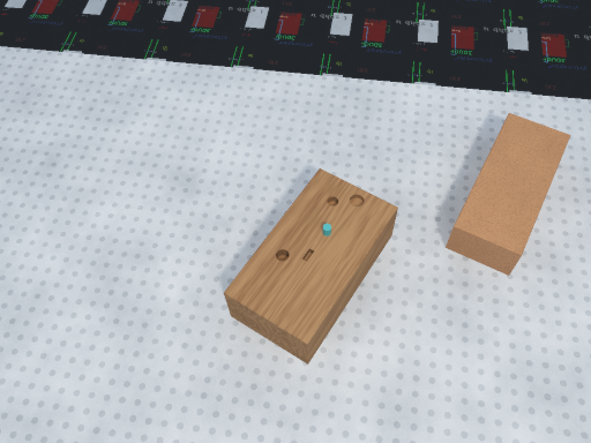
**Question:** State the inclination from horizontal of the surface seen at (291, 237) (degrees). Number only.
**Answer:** 0

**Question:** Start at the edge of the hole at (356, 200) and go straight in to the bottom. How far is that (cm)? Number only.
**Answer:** 0.6

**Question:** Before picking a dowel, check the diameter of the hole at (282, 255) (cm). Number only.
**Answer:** 1.1

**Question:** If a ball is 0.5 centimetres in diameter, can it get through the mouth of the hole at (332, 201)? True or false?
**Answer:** True

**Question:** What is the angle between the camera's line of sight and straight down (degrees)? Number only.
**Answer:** 31

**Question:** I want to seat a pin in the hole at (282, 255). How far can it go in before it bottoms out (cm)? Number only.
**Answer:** 1.0

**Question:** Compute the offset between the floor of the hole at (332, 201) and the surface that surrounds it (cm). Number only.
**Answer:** 0.7

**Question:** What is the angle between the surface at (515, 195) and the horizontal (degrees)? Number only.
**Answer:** 0

